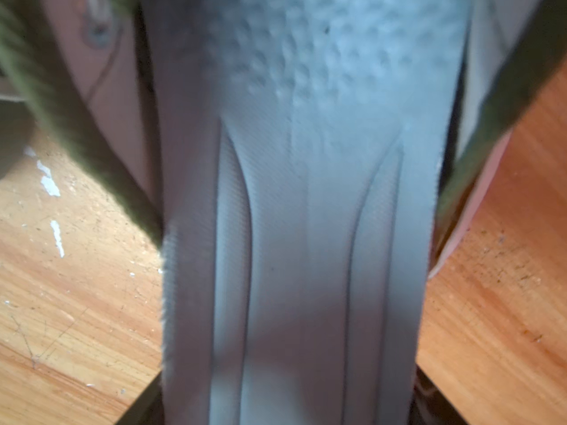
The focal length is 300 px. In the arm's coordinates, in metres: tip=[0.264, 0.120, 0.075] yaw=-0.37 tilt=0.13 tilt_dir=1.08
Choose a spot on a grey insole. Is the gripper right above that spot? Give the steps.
Grey insole: pixel (306, 33)
Where the gripper would land: (290, 257)
Gap right in the picture ≈ 0.001 m
Gap up in the picture ≈ 0.087 m
Picture right, in the arm's axes = (cos(yaw), sin(yaw)) = (cos(-0.37), sin(-0.37)) = (0.932, -0.362)
Picture up, in the arm's axes = (-sin(yaw), cos(yaw)) = (0.362, 0.932)
Move = gap right · picture right + gap up · picture up = 0.001 · (0.932, -0.362) + 0.087 · (0.362, 0.932) = (0.032, 0.081) m
New position = tip + move = (0.264, 0.120) + (0.032, 0.081) = (0.296, 0.201) m
Distance to move = √(0.032² + 0.081²) = 0.087 m
Lined up (within 0.02 m)? 0.087 ≥ 0.02, so no
